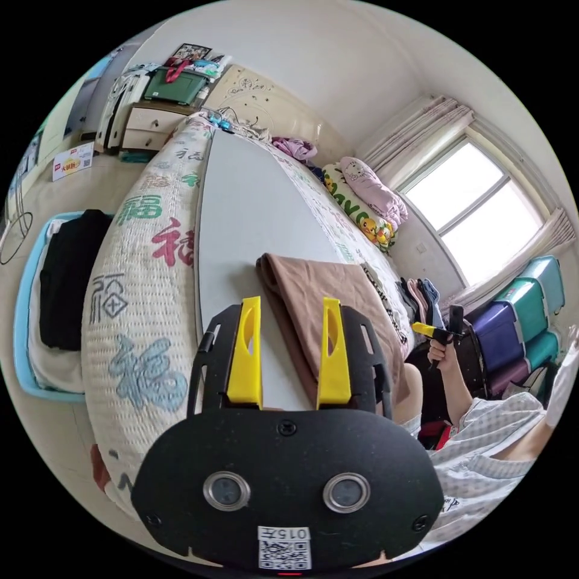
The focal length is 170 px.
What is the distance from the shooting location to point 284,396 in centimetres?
20.5

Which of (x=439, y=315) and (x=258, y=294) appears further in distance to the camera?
(x=439, y=315)

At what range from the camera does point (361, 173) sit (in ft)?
4.13

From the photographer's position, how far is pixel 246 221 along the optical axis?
363 mm

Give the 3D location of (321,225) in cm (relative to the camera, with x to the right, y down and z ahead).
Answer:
(13.2, -30.2, 68.3)

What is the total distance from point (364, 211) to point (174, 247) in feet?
4.75

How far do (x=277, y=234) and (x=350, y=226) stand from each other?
2.836 ft

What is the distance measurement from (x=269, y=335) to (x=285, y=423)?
0.658ft

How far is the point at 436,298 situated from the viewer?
897mm

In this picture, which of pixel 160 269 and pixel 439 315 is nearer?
pixel 160 269

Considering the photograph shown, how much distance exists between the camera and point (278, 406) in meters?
0.19

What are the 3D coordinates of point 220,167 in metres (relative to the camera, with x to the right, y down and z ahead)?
(-0.235, -0.427, 0.438)

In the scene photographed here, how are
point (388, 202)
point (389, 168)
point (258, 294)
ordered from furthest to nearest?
point (389, 168) → point (388, 202) → point (258, 294)

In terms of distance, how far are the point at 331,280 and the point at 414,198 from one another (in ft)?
7.51

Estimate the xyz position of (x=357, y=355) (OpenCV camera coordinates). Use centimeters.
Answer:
(3.2, 2.9, 7.6)

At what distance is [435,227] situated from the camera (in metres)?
1.44

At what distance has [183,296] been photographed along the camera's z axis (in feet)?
0.68

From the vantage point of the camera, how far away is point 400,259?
1.65 metres

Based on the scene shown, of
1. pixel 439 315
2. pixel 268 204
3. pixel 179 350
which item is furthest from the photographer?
pixel 439 315

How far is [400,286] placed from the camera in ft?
3.34

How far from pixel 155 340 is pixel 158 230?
0.638ft

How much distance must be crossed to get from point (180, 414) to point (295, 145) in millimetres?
2162

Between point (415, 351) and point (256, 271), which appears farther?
point (415, 351)
